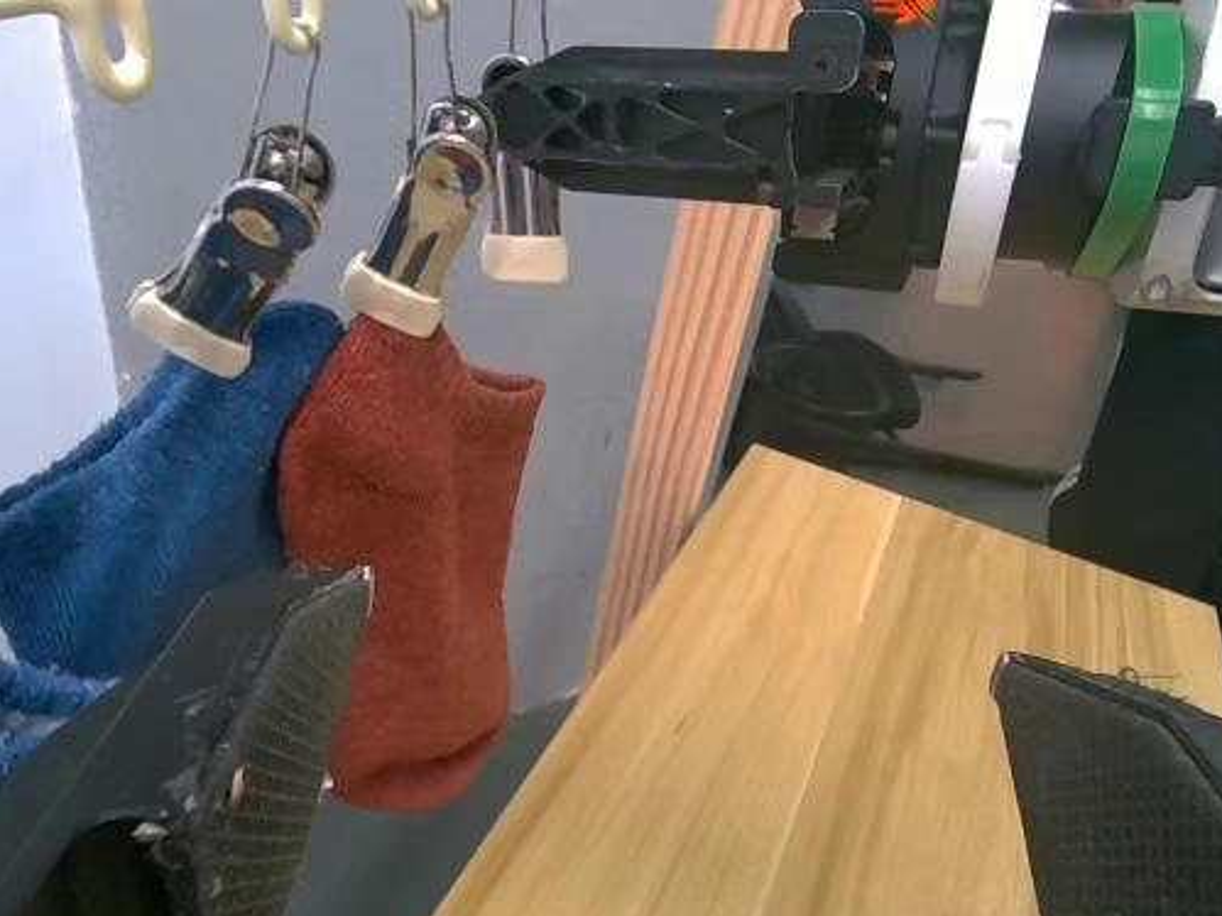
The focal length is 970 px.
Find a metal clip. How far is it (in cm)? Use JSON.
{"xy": [393, 282], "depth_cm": 17.1}
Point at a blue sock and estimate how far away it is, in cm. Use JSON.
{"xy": [192, 429], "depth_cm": 16.3}
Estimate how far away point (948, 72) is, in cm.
16.6
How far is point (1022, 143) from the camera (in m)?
0.167
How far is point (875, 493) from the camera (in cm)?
57.2
